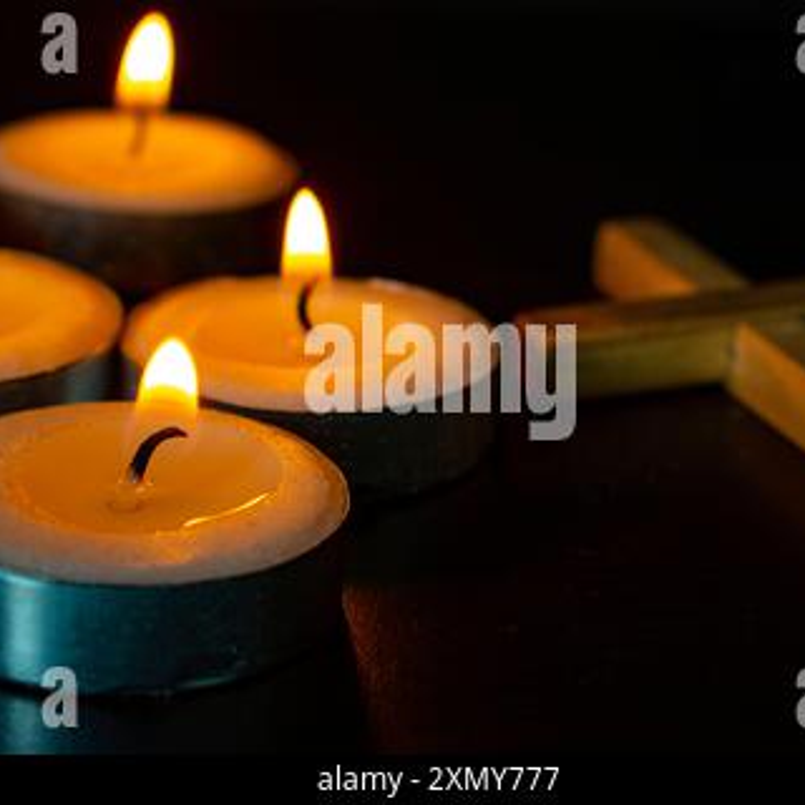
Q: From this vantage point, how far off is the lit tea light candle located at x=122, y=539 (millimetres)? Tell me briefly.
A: It's 292 millimeters away.
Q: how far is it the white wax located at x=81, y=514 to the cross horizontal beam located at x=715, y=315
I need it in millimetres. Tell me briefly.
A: Just about 88 millimeters.
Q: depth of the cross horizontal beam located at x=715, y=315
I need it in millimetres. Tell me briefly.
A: 363 millimeters, roughly.
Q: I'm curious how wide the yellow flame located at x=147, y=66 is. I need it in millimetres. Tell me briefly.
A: 6 millimeters or so.
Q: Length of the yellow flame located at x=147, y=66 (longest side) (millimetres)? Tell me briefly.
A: 11 millimeters, roughly.
